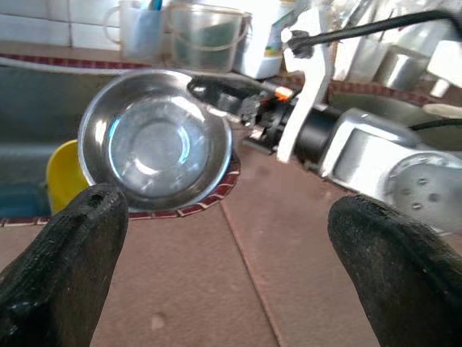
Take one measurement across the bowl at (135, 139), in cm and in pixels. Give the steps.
Physical span ≈ 14.4 cm
Edge pixels: (78, 139), (231, 139)
Span in pixels = 231 − 78 = 153 px
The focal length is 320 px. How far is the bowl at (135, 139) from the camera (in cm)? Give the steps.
Depth = focal length × physical span / span in pixels = 320 × 14.4 / 153 = 30.1 cm
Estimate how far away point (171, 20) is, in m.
0.469
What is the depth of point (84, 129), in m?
0.305
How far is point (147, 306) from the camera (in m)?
0.186
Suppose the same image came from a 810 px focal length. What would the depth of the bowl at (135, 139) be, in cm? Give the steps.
Depth = focal length × physical span / span in pixels = 810 × 14.4 / 153 = 76.2 cm
